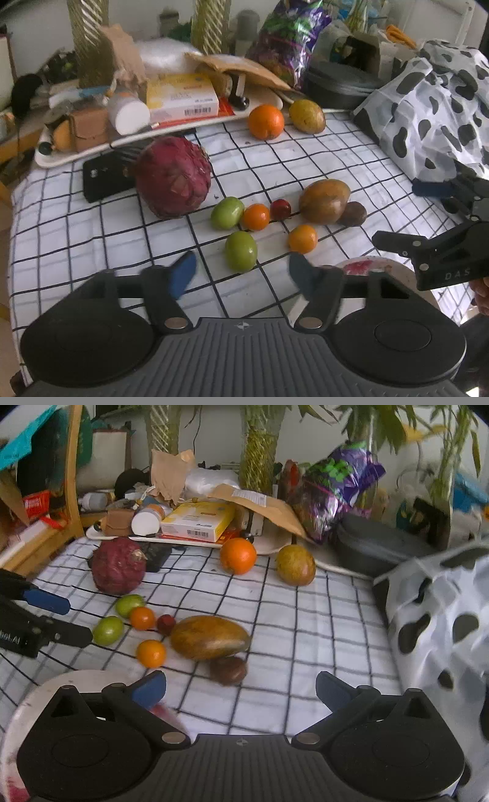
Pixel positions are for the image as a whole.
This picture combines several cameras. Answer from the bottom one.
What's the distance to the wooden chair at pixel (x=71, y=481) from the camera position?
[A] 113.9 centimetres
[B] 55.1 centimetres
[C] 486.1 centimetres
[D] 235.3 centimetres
B
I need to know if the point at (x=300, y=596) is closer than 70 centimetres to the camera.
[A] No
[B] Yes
B
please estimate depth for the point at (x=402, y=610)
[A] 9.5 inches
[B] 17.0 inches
A
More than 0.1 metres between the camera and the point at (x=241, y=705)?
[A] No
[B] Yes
B
